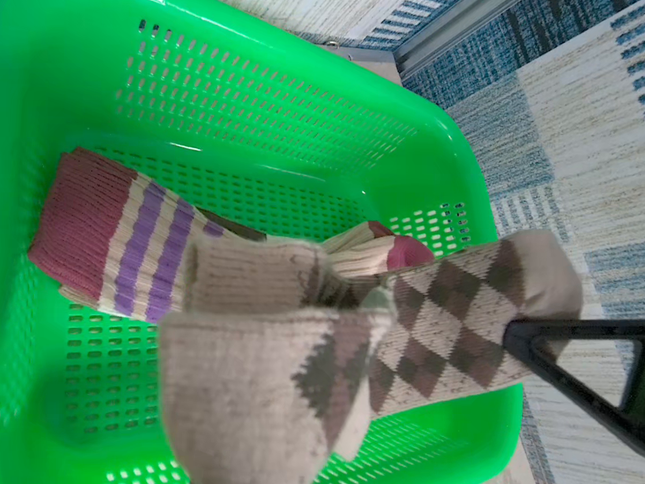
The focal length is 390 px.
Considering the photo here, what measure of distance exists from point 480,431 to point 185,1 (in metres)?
0.331

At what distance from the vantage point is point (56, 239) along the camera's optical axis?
0.556 ft

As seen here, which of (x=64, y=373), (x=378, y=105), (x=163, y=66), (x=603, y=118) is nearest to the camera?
(x=64, y=373)

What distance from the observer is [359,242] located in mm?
354

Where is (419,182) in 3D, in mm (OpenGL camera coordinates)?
(87, 52, -396)

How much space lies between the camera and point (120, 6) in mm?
173

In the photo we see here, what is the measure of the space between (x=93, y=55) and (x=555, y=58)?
0.468 m

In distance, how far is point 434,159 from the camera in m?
0.377

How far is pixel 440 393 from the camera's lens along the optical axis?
0.813 ft

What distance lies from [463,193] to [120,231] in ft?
0.972

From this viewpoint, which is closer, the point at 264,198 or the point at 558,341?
the point at 558,341

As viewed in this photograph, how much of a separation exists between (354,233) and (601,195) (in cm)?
28.8

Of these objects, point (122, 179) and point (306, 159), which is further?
point (306, 159)

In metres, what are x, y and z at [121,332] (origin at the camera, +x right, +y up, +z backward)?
(-0.123, -0.052, -0.217)

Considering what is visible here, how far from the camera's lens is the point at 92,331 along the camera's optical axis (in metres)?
0.208

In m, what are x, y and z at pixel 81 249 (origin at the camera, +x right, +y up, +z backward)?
(-0.122, -0.003, -0.177)

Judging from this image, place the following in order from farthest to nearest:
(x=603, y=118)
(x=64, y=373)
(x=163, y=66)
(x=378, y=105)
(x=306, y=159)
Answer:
1. (x=603, y=118)
2. (x=306, y=159)
3. (x=378, y=105)
4. (x=163, y=66)
5. (x=64, y=373)

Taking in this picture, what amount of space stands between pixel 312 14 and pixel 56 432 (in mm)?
396

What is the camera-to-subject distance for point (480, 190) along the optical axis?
378mm

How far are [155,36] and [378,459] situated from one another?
27.0cm

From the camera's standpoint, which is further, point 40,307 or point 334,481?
point 334,481

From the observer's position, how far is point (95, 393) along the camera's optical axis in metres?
0.201

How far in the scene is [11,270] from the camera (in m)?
0.129
